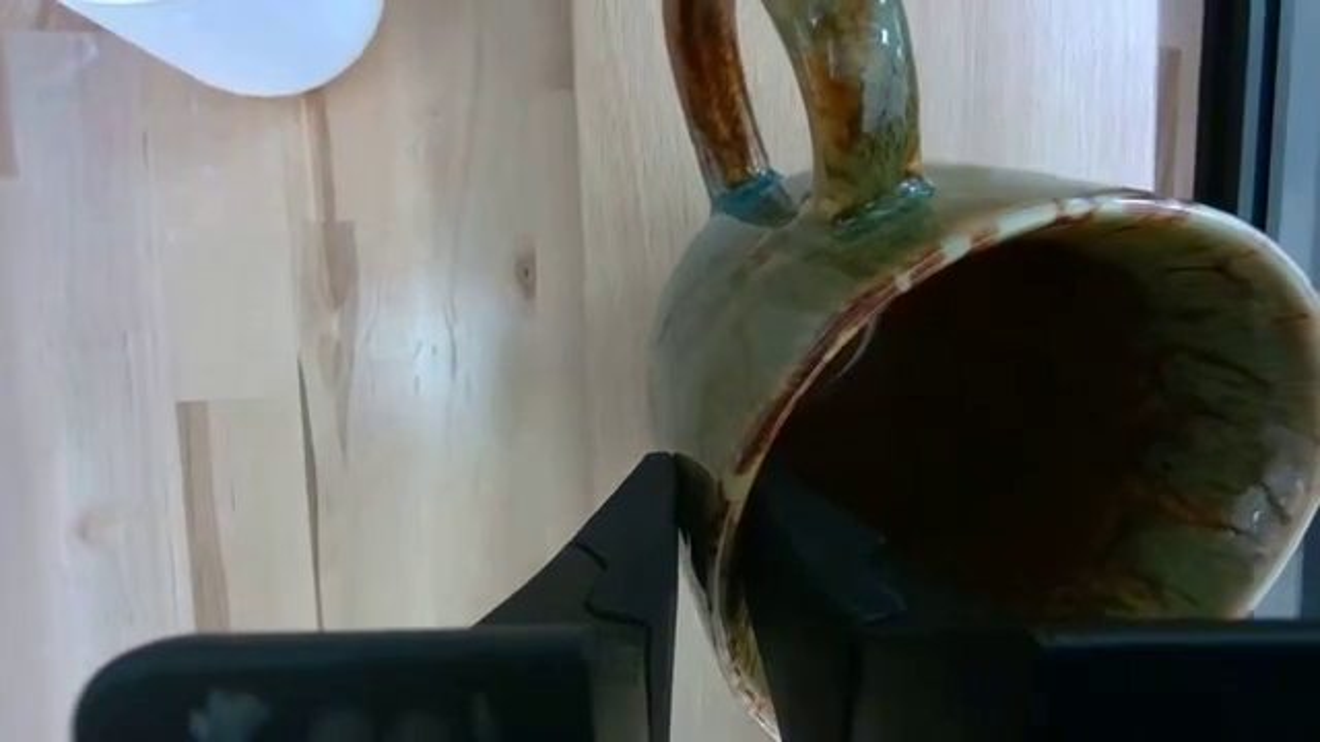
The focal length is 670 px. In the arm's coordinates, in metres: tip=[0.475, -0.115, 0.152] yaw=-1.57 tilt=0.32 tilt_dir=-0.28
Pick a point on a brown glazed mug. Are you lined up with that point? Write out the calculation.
Brown glazed mug: pixel (1001, 343)
Spot straight below the gripper: (647, 401)
Offset right in the image: about 0.064 m
Offset up in the image: about 0.023 m
Image right, in the arm's axes = (cos(yaw), sin(yaw)) = (cos(-1.57), sin(-1.57)) = (0.001, -1.000)
Image up, in the arm's axes = (-sin(yaw), cos(yaw)) = (1.000, 0.001)
Move = offset right * image right + offset up * image up = 0.064 * (0.001, -1.000) + 0.023 * (1.000, 0.001) = (0.023, -0.064) m
New position = tip + move = (0.475, -0.115) + (0.023, -0.064) = (0.498, -0.179) m
Length of the move = sqrt(0.023^2 + (-0.064)^2) = 0.068 m
Lined up (within 0.02 m)? 0.068 >= 0.02, so no
